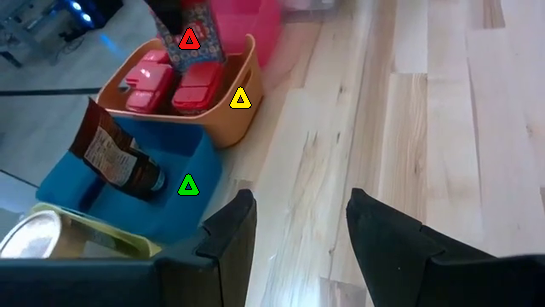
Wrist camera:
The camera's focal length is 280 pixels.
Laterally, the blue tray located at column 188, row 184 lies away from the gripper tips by 9.8 cm to the left.
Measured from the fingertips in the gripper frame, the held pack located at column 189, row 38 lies 11.1 cm to the left, 7.5 cm up and 25.3 cm forward.
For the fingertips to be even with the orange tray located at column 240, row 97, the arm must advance 24.8 cm.
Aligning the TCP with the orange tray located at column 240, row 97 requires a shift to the left.
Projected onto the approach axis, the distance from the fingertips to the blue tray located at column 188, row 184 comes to 15.8 cm.
